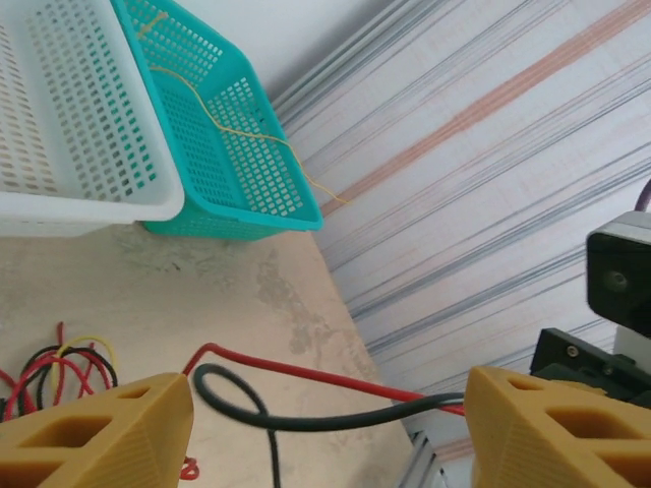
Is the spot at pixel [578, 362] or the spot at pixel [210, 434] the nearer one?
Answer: The spot at pixel [578, 362].
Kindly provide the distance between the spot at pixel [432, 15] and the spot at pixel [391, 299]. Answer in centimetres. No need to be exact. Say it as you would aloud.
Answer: Fifty-five centimetres.
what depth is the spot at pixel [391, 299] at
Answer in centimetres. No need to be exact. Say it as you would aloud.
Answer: Seventy-eight centimetres.
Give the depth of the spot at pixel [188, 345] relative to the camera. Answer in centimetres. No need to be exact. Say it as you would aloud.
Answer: Forty-one centimetres.
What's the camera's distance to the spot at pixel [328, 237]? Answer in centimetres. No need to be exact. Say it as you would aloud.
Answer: Eighty-five centimetres.
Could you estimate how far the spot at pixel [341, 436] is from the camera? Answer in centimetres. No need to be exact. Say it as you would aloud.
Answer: Fifty-four centimetres.
